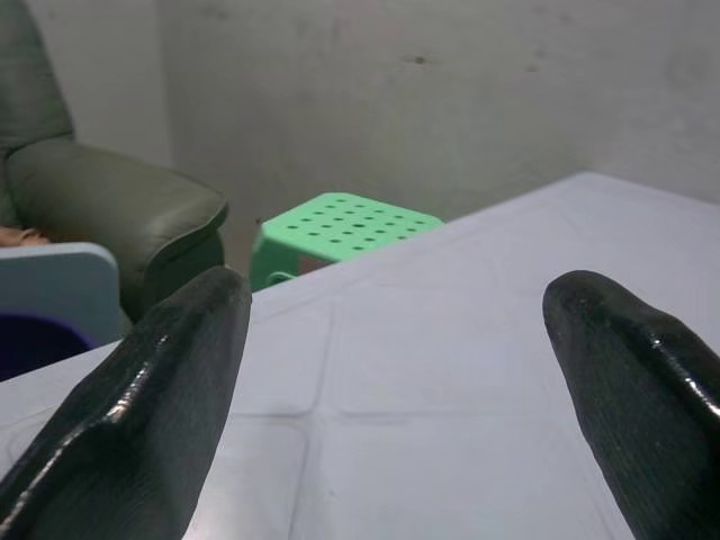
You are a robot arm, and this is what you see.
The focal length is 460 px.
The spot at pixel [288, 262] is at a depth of 29 inches.
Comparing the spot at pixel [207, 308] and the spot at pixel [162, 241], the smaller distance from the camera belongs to the spot at pixel [207, 308].
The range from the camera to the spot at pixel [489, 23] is 32 inches.
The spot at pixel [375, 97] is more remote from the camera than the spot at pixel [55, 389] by 30 inches.
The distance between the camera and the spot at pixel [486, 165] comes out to 34 inches.
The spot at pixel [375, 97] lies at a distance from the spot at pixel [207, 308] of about 37 inches.
